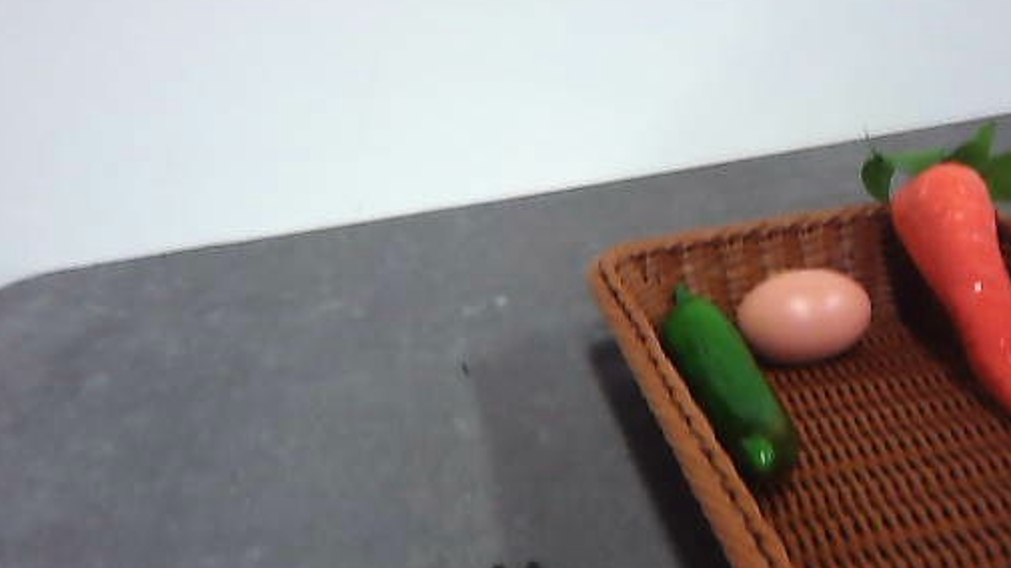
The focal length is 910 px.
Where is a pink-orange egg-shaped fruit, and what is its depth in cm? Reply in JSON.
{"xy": [803, 315], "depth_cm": 40.4}
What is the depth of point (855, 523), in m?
0.33
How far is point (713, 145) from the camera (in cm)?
75.3
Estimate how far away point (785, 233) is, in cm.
45.0
